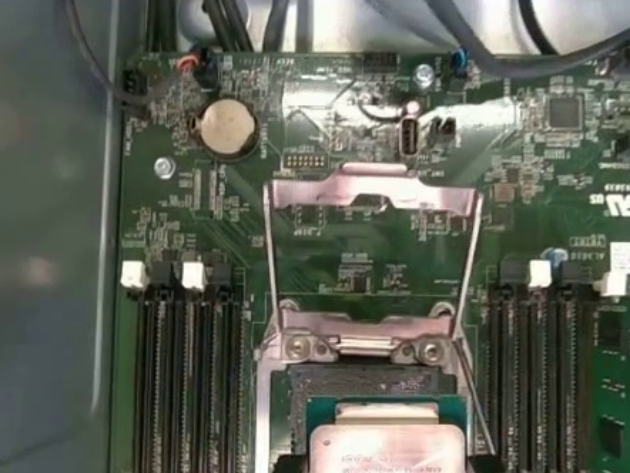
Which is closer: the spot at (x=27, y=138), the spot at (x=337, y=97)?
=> Should be the spot at (x=27, y=138).
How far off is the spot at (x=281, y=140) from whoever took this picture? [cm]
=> Close to 21.0 centimeters.
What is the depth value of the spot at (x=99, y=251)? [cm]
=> About 20.3 centimeters from the camera.
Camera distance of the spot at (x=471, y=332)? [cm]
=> It's roughly 19.6 centimeters from the lens.
